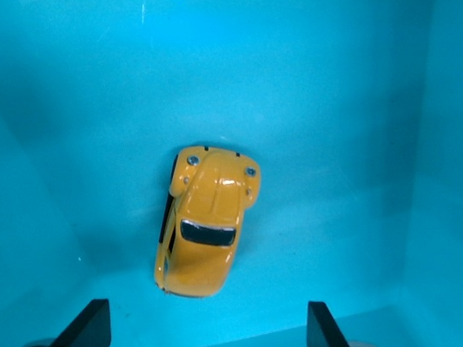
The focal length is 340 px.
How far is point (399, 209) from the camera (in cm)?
22.6
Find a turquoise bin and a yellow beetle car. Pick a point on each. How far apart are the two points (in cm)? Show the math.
Turquoise bin: at (362, 86), depth ≈ 17.8 cm
Yellow beetle car: at (215, 181), depth ≈ 17.6 cm
Gap in the image plane ≈ 9.3 cm
Depth gap = 17.8 - 17.6 = 0.2 cm
Straight-line distance = √(gap in the image plane² + depth gap²) = √(9.3² + 0.2²) = 9.3 cm
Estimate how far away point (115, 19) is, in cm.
15.0
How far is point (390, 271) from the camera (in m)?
0.258
